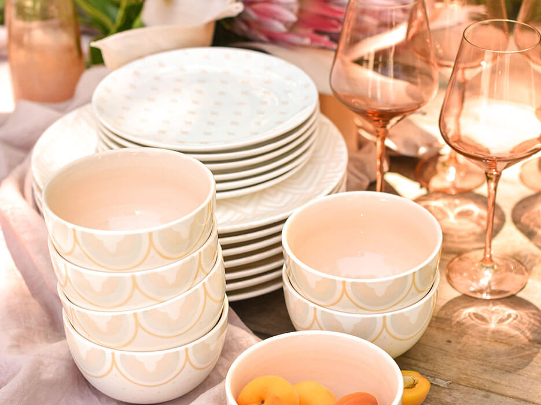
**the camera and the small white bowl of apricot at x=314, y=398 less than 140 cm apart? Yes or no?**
Yes.

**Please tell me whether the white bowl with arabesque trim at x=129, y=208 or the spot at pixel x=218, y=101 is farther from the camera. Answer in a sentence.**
Of the white bowl with arabesque trim at x=129, y=208 and the spot at pixel x=218, y=101, the one farther from the camera is the spot at pixel x=218, y=101.

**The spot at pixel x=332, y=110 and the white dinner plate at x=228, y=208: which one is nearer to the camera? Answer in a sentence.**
Looking at the spot at pixel x=332, y=110 and the white dinner plate at x=228, y=208, the camera sits closer to the white dinner plate at x=228, y=208.

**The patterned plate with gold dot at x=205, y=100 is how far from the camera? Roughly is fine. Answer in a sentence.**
Along the camera's viewing axis, the patterned plate with gold dot at x=205, y=100 is 114 cm out.

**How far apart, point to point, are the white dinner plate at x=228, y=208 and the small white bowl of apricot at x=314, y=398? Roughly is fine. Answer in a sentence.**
The Euclidean distance from the white dinner plate at x=228, y=208 to the small white bowl of apricot at x=314, y=398 measures 23 cm.

